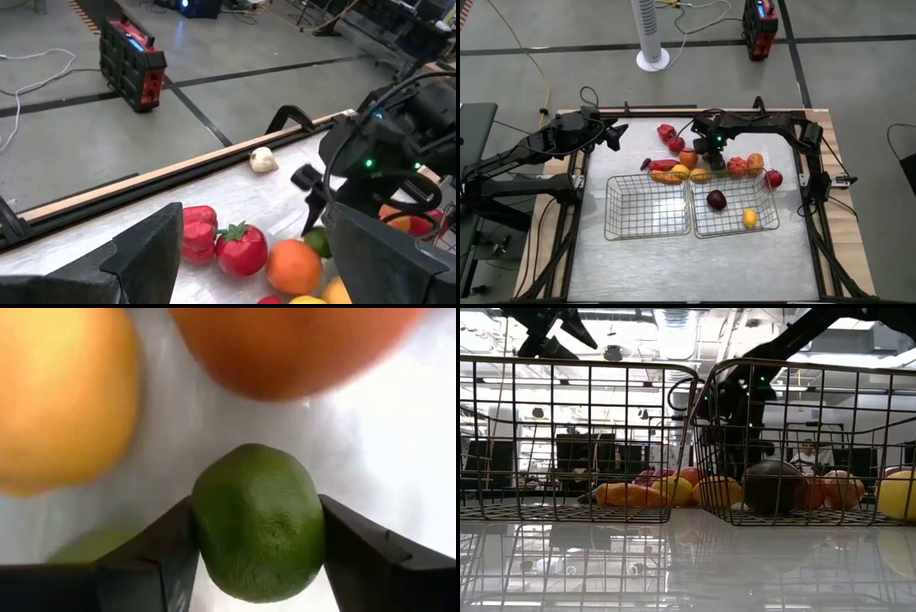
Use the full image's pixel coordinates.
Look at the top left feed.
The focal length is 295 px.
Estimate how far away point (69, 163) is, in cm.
155.0
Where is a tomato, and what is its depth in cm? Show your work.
Location: (239, 251)
Opposite edges: (241, 222), (241, 276)
Apparent size = 276 − 222 = 54 px
True size ≈ 6.9 cm
Distance from the camera = focal length × true size ÷ apparent size = 295 × 6.9 ÷ 54 = 37.7 cm
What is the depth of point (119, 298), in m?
0.06
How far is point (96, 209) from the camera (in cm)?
40.7
